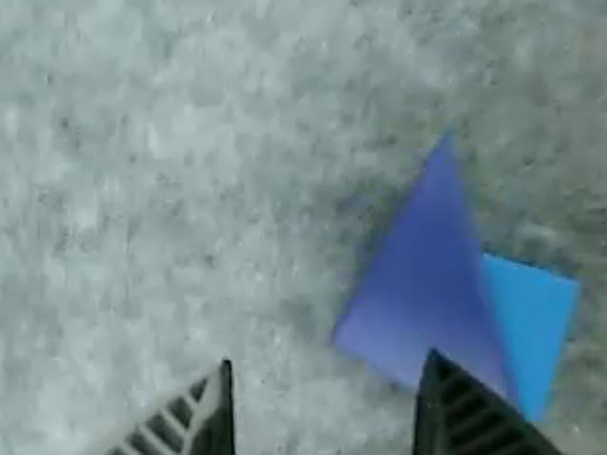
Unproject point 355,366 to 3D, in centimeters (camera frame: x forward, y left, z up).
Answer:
(18.5, -1.1, -3.0)

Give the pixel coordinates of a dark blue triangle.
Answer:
(425,281)

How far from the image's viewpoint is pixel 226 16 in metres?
0.185

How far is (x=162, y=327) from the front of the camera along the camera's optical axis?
0.183m

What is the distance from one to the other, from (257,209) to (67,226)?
0.040 metres

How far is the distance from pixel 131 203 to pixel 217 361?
0.038m

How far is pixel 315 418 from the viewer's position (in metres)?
0.184

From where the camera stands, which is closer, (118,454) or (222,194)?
(118,454)

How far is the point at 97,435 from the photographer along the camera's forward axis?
0.595 ft

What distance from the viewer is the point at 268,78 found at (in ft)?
0.609

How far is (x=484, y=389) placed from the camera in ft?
0.391

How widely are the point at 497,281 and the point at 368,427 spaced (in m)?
0.042

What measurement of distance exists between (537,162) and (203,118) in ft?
0.240

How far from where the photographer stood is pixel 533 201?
189 millimetres

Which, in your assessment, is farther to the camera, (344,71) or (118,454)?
(344,71)

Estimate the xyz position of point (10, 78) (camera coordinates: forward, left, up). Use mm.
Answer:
(182, 61, 31)

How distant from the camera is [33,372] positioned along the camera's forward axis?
18.1 cm
